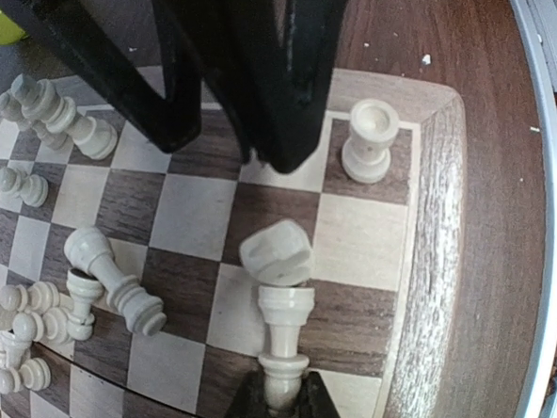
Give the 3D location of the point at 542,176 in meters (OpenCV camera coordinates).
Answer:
(0.131, -0.018, 0.119)

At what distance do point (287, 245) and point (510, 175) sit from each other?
12.3 centimetres

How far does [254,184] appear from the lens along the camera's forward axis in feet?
0.372

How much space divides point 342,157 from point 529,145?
0.106m

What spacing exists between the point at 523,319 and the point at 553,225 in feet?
0.158

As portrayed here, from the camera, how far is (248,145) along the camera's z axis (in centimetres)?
6.2

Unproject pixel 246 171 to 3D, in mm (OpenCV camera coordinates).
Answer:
(-11, -14, 115)

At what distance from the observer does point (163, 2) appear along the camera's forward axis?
0.036m

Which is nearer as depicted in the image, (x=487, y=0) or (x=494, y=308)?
(x=494, y=308)

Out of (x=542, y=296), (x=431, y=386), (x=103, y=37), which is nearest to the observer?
(x=103, y=37)

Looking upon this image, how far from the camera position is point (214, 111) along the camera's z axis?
124 mm

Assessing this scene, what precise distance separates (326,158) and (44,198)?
0.135 metres

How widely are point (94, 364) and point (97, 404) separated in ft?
0.060

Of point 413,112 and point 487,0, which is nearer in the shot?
point 413,112

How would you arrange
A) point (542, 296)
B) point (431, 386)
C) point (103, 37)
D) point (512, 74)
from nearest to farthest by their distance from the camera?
point (103, 37) → point (431, 386) → point (542, 296) → point (512, 74)

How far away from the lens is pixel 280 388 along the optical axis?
8.3 centimetres

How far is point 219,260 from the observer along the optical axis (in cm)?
10.8

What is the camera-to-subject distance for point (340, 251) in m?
0.103

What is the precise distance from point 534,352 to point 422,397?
70 mm

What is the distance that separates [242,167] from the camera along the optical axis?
116 millimetres

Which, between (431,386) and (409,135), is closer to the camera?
(431,386)

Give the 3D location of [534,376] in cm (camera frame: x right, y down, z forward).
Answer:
(11.8, 7.5, 9.8)

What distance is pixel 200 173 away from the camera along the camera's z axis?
11.8 cm
